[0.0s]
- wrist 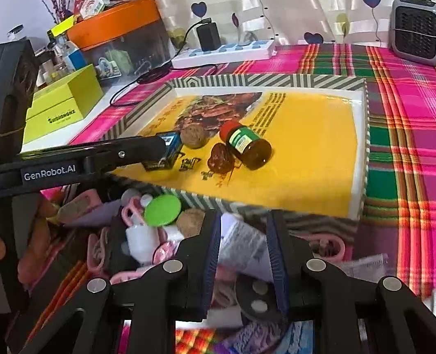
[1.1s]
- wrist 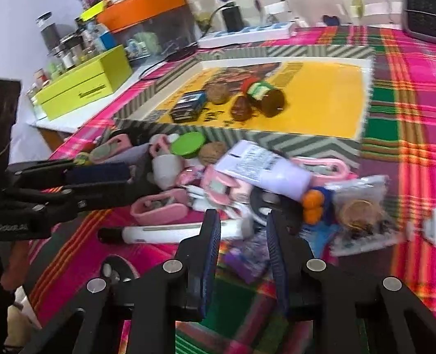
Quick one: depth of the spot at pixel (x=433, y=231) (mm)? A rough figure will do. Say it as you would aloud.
one hundred seven millimetres
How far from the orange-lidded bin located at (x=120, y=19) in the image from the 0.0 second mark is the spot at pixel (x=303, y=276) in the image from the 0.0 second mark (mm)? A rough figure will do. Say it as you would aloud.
six hundred forty-eight millimetres
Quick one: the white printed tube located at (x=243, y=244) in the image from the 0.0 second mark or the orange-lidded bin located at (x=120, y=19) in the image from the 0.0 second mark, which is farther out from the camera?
the orange-lidded bin
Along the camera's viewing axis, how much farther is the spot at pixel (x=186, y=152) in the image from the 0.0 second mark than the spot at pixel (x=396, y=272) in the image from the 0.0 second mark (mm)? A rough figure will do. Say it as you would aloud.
one hundred sixty millimetres
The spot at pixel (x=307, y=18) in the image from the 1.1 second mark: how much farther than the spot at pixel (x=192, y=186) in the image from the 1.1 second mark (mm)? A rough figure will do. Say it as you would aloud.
three hundred fifteen millimetres
